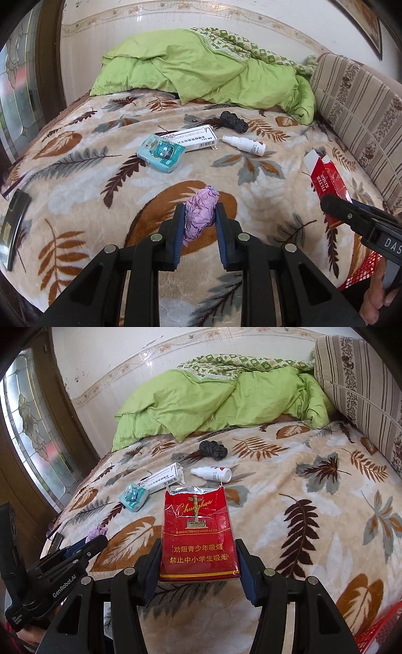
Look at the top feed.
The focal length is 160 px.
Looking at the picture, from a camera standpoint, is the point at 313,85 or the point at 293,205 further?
the point at 313,85

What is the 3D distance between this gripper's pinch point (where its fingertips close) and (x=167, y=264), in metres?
0.07

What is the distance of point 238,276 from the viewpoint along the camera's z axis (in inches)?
5.33

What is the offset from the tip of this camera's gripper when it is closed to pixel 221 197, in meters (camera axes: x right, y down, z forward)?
(0.031, 0.010, 0.096)

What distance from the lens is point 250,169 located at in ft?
0.95

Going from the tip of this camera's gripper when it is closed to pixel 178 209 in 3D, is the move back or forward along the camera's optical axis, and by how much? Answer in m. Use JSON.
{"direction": "back", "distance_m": 0.022}

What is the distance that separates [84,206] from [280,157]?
40.5cm

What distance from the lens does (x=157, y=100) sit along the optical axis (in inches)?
20.20

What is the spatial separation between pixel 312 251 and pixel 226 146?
0.905 ft

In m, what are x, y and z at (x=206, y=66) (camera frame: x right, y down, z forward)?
(0.023, -0.388, 0.501)

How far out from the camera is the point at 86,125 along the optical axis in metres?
0.35

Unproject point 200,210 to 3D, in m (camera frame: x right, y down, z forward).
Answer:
(0.000, 0.031, 0.106)

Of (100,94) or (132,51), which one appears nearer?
(132,51)

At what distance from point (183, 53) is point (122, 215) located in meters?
0.58

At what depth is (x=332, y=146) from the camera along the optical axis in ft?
1.46

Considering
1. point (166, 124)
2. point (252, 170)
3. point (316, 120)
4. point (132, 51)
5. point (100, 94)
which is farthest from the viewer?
point (316, 120)

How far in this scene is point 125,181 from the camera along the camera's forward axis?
0.732ft

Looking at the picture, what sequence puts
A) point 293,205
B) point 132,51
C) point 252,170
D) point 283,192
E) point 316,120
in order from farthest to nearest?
point 316,120 → point 132,51 → point 252,170 → point 283,192 → point 293,205

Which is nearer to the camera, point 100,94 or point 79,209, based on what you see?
point 79,209

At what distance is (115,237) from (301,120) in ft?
2.43

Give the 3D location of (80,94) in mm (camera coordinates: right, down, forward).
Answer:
(-850, -522, 751)

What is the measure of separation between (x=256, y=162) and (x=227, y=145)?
7.7 centimetres

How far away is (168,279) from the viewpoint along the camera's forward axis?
0.420 feet

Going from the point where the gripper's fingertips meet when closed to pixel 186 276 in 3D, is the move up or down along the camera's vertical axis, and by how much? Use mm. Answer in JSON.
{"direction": "down", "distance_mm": 80}

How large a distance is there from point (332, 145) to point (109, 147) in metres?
0.74

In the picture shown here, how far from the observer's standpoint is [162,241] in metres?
0.08

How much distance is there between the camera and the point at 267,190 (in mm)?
246
